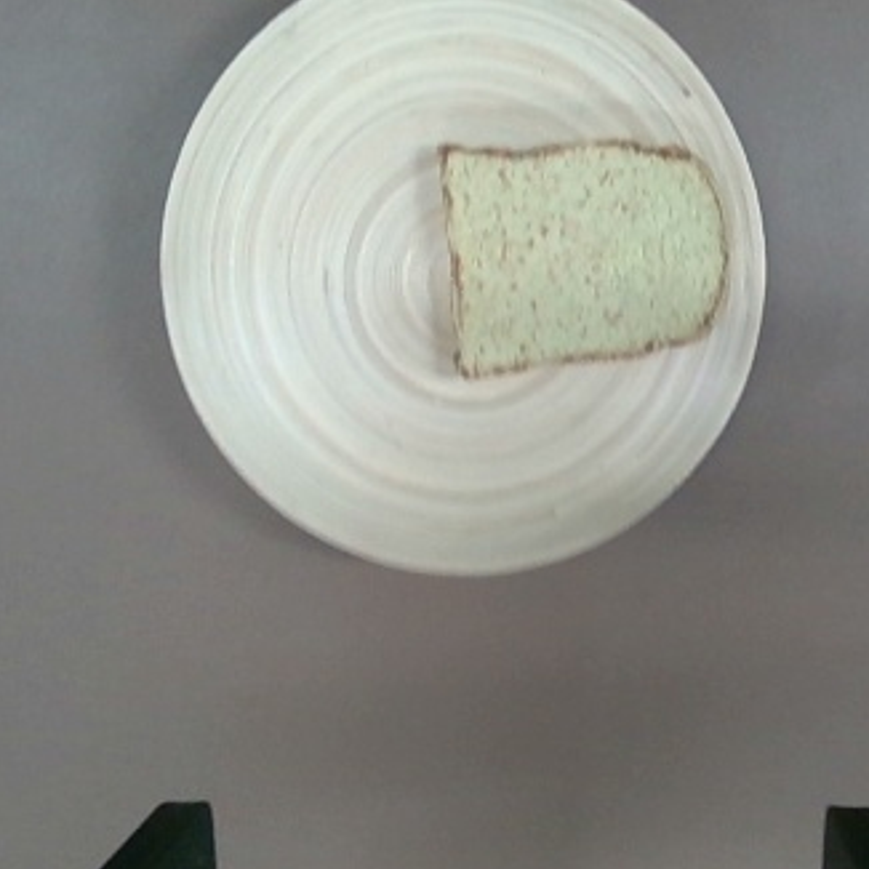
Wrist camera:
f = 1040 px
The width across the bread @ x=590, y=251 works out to 14.0 centimeters.
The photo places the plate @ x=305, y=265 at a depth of 51.6 centimeters.
